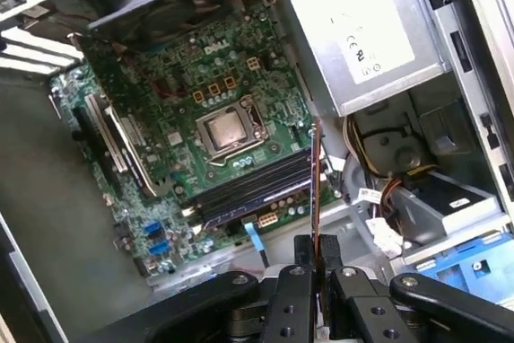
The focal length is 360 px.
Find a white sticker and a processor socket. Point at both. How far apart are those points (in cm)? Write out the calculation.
White sticker: at (457, 204), depth ~ 25.6 cm
Processor socket: at (231, 129), depth ~ 37.7 cm
Difference in the image plane ~ 19.3 cm
Depth difference = 37.7 - 25.6 = 12.1 cm
Distance = sqrt(difference in the image plane**2 + depth difference**2) = sqrt(19.3**2 + 12.1**2) = 22.8 cm
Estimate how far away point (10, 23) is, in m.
0.228
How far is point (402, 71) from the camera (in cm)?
23.5
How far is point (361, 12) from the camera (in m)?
0.231
